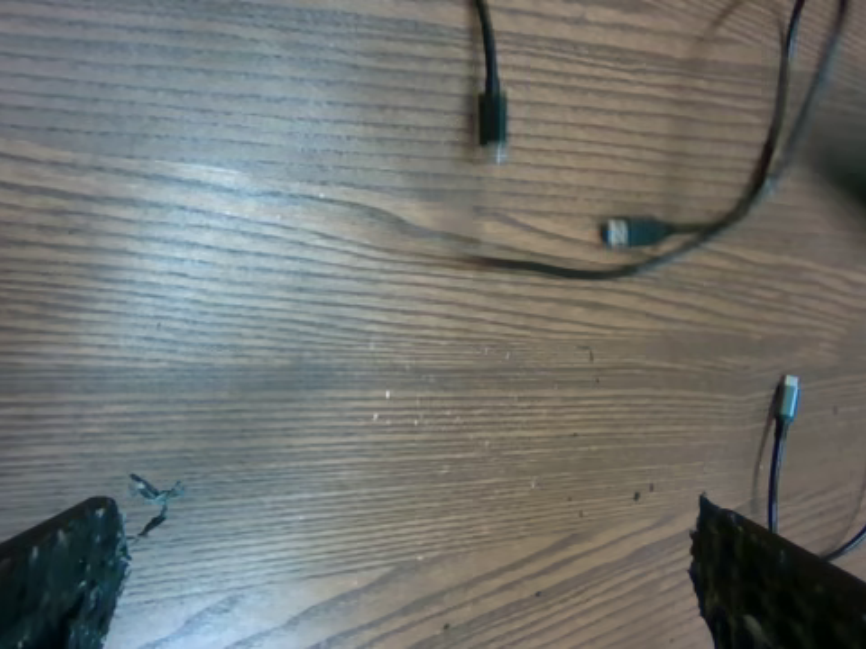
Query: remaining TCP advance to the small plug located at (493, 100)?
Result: That'd be 21.1 centimetres.
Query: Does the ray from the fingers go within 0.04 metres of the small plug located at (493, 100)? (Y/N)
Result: N
